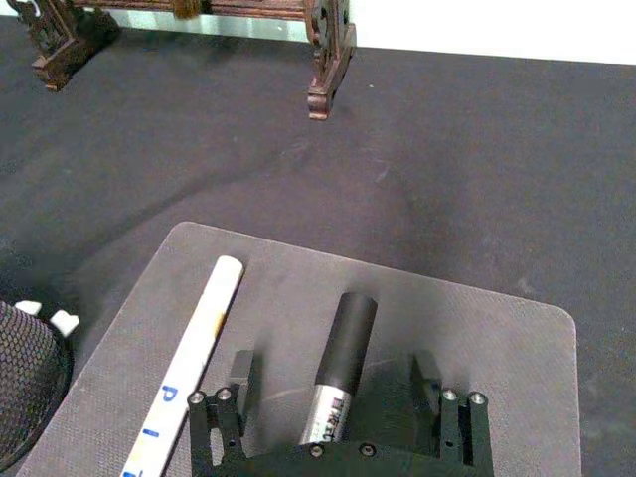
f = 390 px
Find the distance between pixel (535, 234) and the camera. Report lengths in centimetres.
21.6
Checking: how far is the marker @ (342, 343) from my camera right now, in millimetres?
179
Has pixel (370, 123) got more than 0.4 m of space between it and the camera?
No
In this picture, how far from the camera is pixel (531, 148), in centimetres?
24.9
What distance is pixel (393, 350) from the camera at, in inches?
7.4
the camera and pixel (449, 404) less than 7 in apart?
Yes
